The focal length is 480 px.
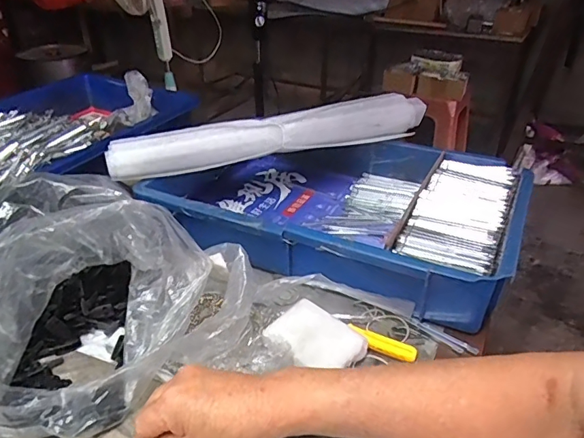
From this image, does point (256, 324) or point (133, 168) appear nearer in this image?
point (256, 324)

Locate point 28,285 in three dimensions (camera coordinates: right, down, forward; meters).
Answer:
(-0.234, 0.059, 0.427)

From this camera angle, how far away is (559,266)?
1516 millimetres

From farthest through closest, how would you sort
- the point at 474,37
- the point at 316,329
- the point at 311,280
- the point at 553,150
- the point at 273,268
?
the point at 553,150
the point at 474,37
the point at 273,268
the point at 311,280
the point at 316,329

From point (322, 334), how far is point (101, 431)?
0.20 meters

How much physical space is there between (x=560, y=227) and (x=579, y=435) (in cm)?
157.9

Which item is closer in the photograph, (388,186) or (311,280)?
(311,280)

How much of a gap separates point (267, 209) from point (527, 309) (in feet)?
3.36

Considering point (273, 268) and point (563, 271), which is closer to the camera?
point (273, 268)

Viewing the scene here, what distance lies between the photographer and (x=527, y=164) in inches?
75.97

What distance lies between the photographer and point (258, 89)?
217.9 centimetres

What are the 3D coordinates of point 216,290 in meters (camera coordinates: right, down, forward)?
(-0.082, 0.078, 0.523)

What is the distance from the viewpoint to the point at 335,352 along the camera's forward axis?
429mm

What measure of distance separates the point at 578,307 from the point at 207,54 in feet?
6.13

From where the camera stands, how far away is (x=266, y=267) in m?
0.54

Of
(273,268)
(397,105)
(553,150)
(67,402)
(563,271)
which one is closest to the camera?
(67,402)

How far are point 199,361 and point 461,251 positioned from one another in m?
0.27

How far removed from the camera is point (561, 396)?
28.4 cm

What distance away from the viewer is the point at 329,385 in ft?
1.05

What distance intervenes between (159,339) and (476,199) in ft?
1.25

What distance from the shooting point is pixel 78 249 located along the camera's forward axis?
45.6 cm

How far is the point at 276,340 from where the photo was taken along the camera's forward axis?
428 millimetres

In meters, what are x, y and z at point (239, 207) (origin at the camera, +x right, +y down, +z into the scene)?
(-0.073, -0.016, 0.666)
